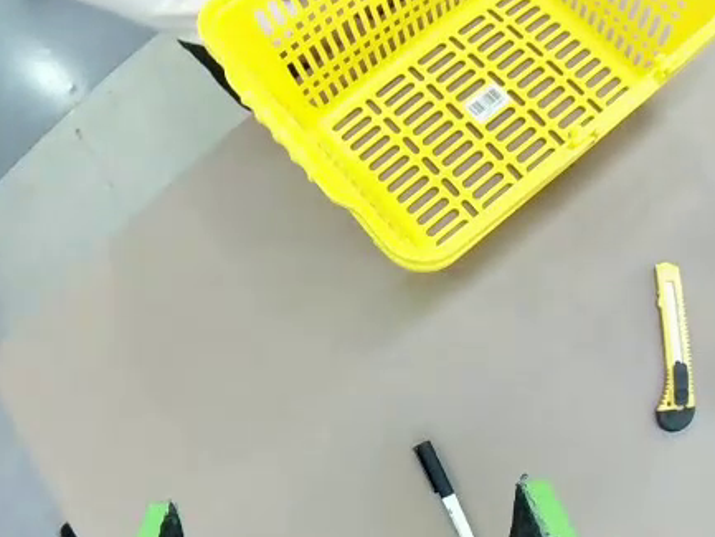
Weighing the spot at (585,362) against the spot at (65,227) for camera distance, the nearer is the spot at (585,362).
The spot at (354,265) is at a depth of 537 millimeters.
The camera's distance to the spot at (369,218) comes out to 340 millimeters.
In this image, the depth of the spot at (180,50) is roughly 1693 millimeters.
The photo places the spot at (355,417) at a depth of 507 millimeters.
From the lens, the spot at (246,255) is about 557 millimeters away.
